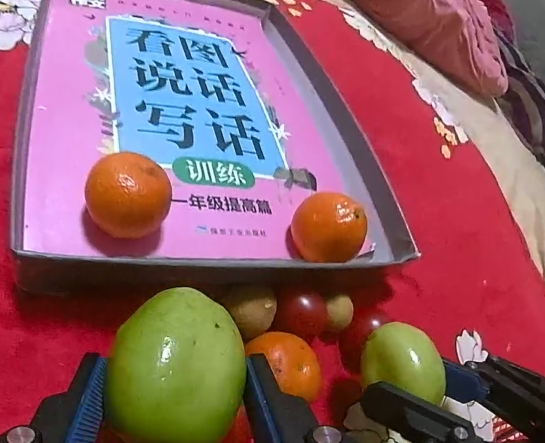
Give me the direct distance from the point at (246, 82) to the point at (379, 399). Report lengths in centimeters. ~24.8 cm
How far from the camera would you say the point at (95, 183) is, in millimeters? ~145 mm
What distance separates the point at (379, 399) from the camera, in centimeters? ~15.2 cm
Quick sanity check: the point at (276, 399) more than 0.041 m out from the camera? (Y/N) Y
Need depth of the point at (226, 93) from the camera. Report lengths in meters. ~0.272 m
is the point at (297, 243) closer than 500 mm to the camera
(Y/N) Y
